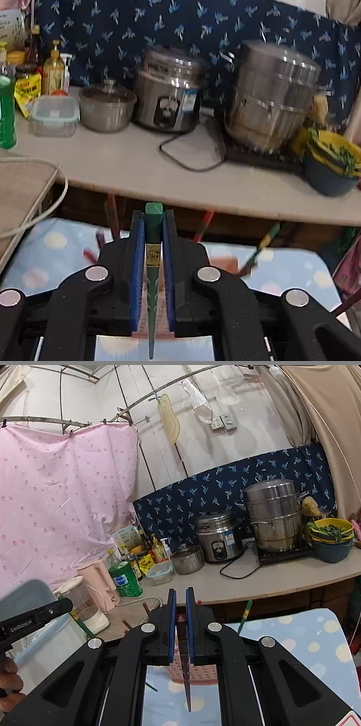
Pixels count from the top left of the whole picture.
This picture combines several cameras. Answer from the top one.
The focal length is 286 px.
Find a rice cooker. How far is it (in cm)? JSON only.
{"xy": [168, 96], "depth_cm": 87.1}
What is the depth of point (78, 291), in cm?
6.8
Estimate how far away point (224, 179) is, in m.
0.774
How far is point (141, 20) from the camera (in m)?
1.034
